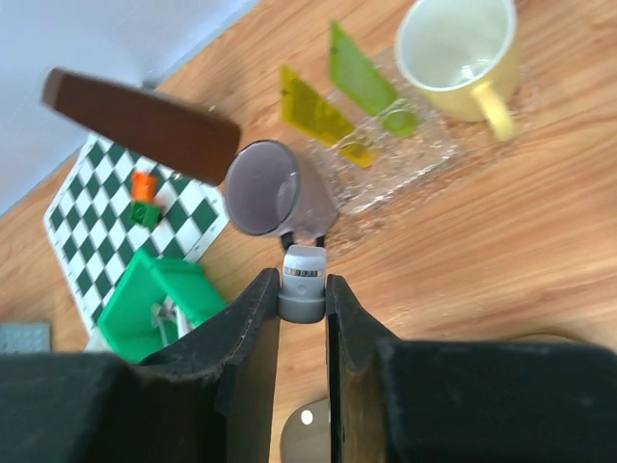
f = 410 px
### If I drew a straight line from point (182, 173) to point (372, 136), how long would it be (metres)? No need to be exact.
0.25

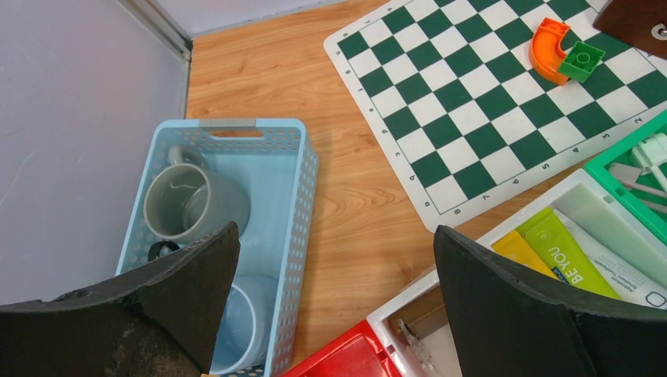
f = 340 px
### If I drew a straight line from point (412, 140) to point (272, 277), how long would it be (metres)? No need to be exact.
0.25

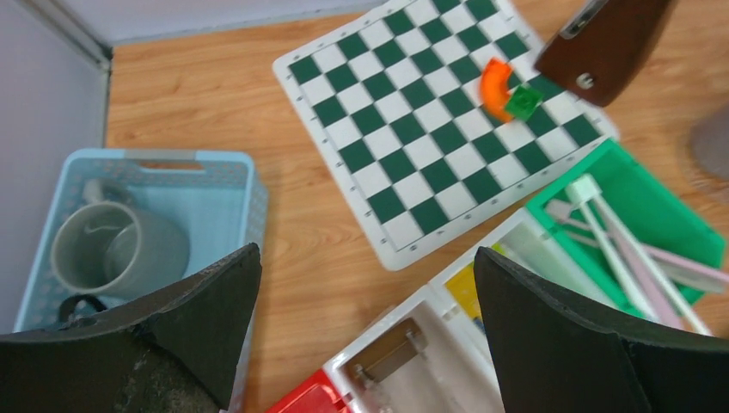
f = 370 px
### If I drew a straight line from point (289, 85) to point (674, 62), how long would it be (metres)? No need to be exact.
0.51

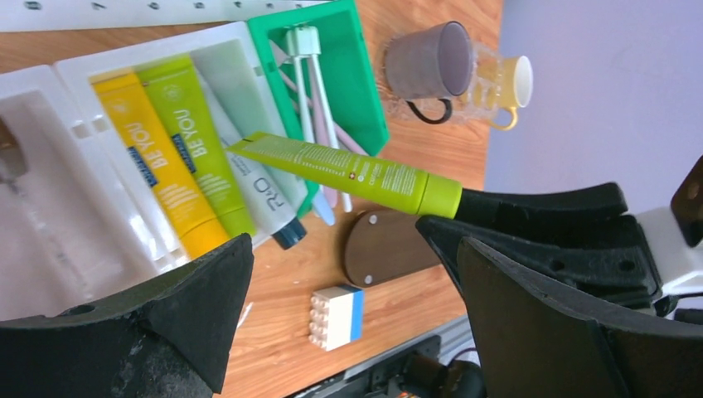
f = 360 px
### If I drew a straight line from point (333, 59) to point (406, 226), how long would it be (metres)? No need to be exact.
0.26

